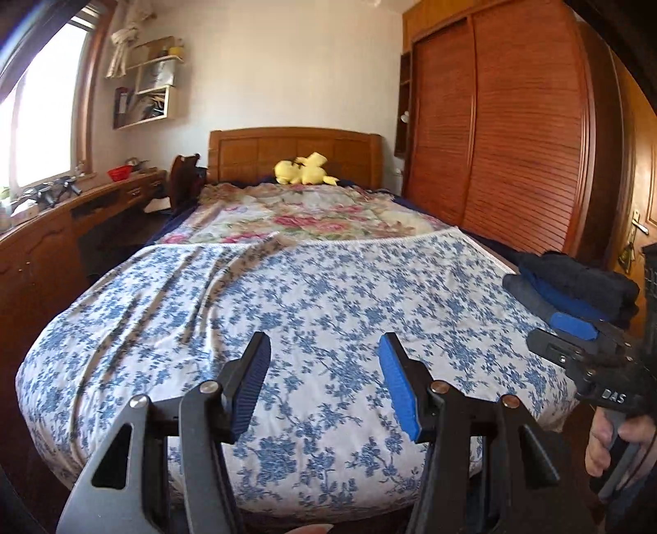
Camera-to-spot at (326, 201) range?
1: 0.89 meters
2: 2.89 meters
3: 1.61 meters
3

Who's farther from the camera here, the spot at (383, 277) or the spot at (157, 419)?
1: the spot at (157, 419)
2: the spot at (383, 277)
2

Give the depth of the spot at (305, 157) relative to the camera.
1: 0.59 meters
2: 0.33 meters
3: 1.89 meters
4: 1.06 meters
3

